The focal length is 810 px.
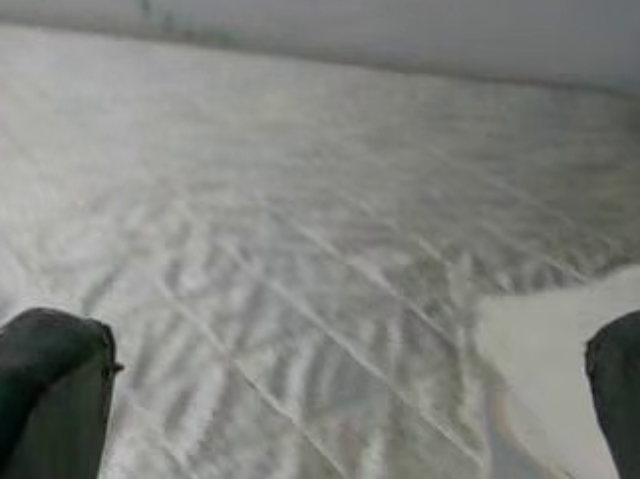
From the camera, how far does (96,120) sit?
1.062m

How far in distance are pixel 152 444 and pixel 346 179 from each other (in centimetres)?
47.0

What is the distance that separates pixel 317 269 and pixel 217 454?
0.859 feet

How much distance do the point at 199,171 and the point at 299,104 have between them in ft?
0.844

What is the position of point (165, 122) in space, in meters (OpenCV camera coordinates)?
(-0.203, -0.153, 1.071)

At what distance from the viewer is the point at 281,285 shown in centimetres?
76.4

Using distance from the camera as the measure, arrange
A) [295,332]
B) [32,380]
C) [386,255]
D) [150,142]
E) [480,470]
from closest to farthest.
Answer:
[32,380] → [480,470] → [295,332] → [386,255] → [150,142]

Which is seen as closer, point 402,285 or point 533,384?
point 533,384

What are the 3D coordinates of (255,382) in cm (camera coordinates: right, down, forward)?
(-5.2, 11.5, 64.4)

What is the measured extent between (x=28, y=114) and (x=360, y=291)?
0.559 meters

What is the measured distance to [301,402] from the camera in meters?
0.628

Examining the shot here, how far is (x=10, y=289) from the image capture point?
0.727 metres

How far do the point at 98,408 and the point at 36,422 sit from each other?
0.024 meters

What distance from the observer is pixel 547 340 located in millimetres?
538

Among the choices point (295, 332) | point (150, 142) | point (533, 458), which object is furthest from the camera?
point (150, 142)

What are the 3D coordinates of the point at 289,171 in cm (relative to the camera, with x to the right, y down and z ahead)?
(-3.8, -8.0, 97.3)

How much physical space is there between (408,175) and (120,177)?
0.339m

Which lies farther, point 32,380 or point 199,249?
point 199,249

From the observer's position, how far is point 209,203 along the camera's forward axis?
891mm

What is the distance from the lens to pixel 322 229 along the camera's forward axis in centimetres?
86.3

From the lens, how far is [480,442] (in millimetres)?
611

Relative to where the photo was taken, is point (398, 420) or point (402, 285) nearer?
point (398, 420)

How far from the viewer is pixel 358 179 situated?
0.965 meters
